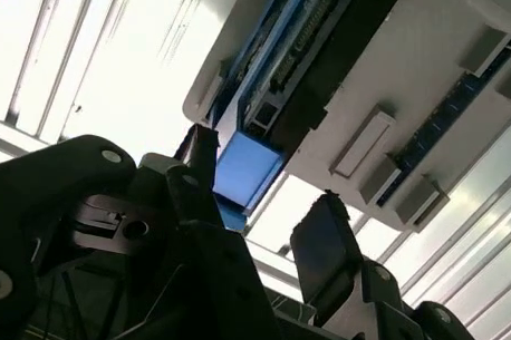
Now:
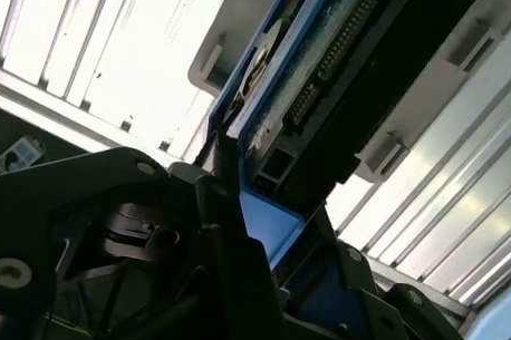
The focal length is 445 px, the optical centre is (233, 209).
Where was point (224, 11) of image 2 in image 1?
[225, 35]
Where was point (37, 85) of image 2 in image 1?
[4, 121]
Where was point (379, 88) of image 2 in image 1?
moved
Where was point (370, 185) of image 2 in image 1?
[400, 233]
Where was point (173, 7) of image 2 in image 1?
[166, 28]
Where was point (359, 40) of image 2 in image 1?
moved
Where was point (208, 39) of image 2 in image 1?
[207, 65]
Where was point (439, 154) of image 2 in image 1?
[481, 197]
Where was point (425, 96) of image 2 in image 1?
[470, 132]
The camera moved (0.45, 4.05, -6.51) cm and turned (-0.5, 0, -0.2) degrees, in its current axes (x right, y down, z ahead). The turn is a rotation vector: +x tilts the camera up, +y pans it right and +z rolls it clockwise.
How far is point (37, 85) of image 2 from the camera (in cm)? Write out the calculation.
In image 1: (4, 121)
Lens distortion: small
Corrected for the turn = (4, 121) rotated by (0.5, 0, 0.2) degrees = (4, 116)
Disparity in x = 4 − 37 = -33 px
Pixels from centre = 4 − 233 = -229 px
Depth = (focal length × move right − pixels from centre × move ahead) ÷ disparity = (445 × 0.45 − (-229) × (-6.51)) ÷ (-33) = (200.25 − 1490.79) ÷ (-33) = -1290.54 ÷ (-33) = 39.1 cm
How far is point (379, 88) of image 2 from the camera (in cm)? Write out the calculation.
In image 1: it moved, so can't triangulate
Estimated depth ≈ 10.5 cm
